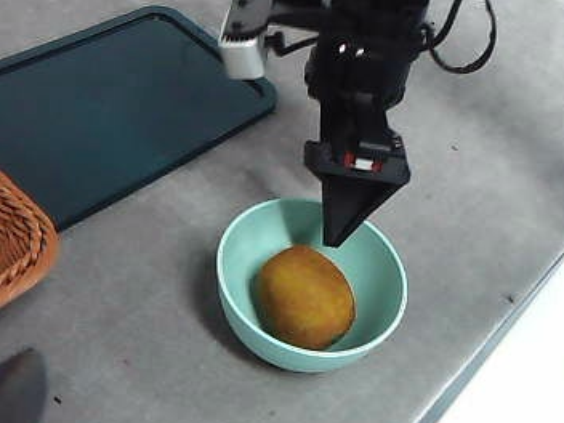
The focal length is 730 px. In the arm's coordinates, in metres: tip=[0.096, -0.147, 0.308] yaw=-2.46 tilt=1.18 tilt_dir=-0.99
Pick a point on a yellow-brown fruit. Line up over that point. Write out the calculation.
Yellow-brown fruit: at (303, 297)
Going straight down, the gripper lands: below the image
Gap right in the image ≈ 0.043 m
Gap up in the image ≈ 0.209 m
Image right, in the arm's axes = (cos(yaw), sin(yaw)) = (cos(-2.46), sin(-2.46)) = (-0.777, -0.630)
Image up, in the arm's axes = (-sin(yaw), cos(yaw)) = (0.630, -0.777)
Move = gap right · image right + gap up · image up = 0.043 · (-0.777, -0.630) + 0.209 · (0.630, -0.777) = (0.098, -0.189) m
Goal = tip + move = (0.096, -0.147) + (0.098, -0.189) = (0.194, -0.336) m
Distance to move = √(0.098² + (-0.189)²) = 0.213 m
Lined up before the move (within 0.02 m)? 0.213 ≥ 0.02, so no
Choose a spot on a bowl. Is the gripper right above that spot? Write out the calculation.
Bowl: at (234, 287)
Going straight down, the gripper lands: below the image
Gap right in the image ≈ 0.002 m
Gap up in the image ≈ 0.228 m
Image right, in the arm's axes = (cos(yaw), sin(yaw)) = (cos(-2.46), sin(-2.46)) = (-0.777, -0.630)
Image up, in the arm's axes = (-sin(yaw), cos(yaw)) = (0.630, -0.777)
Move = gap right · image right + gap up · image up = 0.002 · (-0.777, -0.630) + 0.228 · (0.630, -0.777) = (0.142, -0.178) m
Goal = tip + move = (0.096, -0.147) + (0.142, -0.178) = (0.238, -0.325) m
Distance to move = √(0.142² + (-0.178)²) = 0.228 m
Lined up (within 0.02 m)? 0.228 ≥ 0.02, so no
